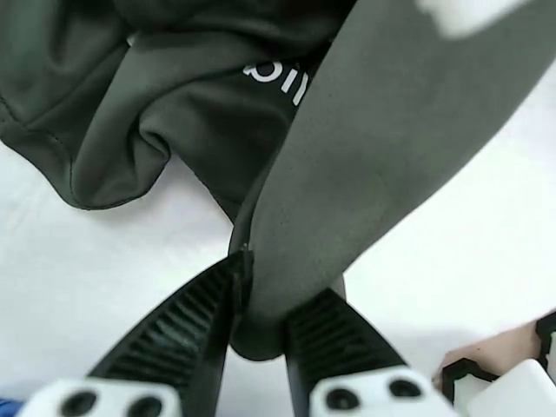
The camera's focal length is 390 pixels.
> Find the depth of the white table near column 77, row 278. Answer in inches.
It's roughly 7.9 in from the lens.
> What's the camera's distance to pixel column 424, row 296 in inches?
About 7.7 in from the camera.
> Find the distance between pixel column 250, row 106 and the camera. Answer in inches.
That's 5.5 in.
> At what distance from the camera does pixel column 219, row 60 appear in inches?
About 5.4 in from the camera.
